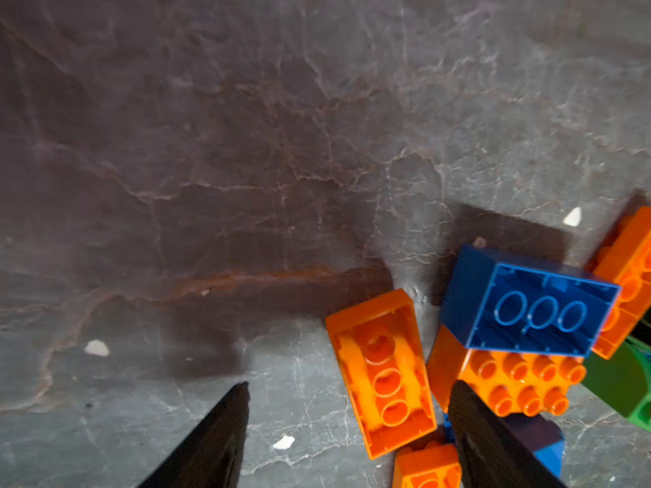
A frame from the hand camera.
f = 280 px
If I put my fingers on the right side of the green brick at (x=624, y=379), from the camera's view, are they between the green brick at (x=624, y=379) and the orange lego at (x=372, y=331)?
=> No
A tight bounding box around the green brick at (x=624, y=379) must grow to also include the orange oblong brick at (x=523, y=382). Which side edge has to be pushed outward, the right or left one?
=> Left
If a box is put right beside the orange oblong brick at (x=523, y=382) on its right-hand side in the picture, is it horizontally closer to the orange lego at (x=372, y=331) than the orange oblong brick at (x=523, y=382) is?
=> No
